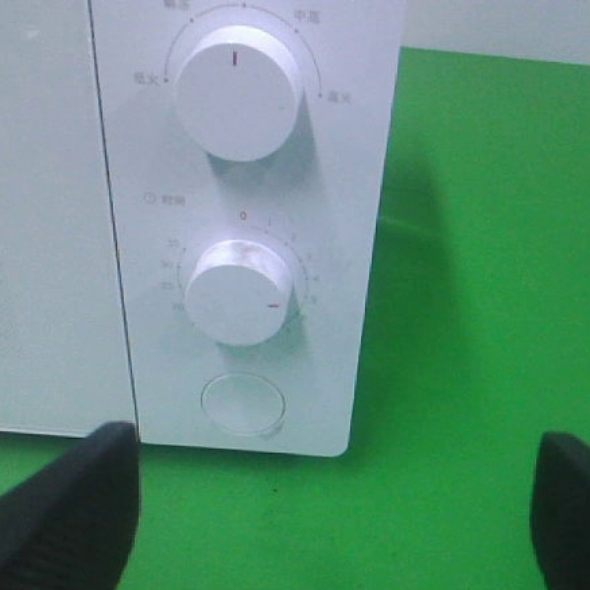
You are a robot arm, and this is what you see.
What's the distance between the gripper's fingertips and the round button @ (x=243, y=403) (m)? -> 0.171 m
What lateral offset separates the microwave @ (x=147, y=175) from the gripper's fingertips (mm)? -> left: 64 mm
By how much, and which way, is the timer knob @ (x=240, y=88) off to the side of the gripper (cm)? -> left: 2.8 cm
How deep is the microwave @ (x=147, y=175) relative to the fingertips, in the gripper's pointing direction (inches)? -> 5.1 in
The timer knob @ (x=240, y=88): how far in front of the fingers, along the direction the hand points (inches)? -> 4.2 in
